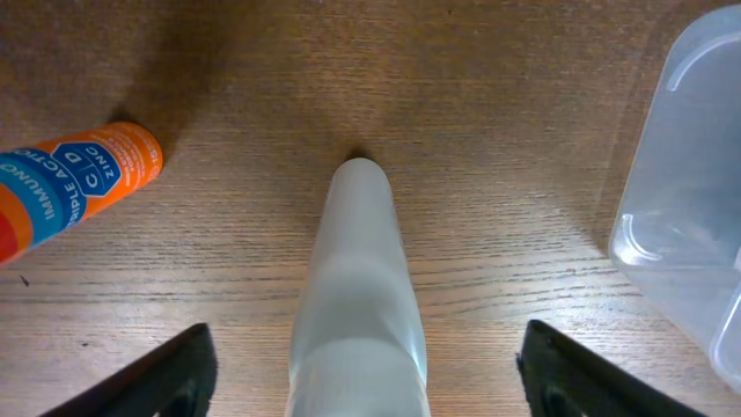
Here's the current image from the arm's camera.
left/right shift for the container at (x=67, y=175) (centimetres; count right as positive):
-9.2
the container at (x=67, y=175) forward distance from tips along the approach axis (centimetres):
3.5
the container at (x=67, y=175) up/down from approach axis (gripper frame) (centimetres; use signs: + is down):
-3.2
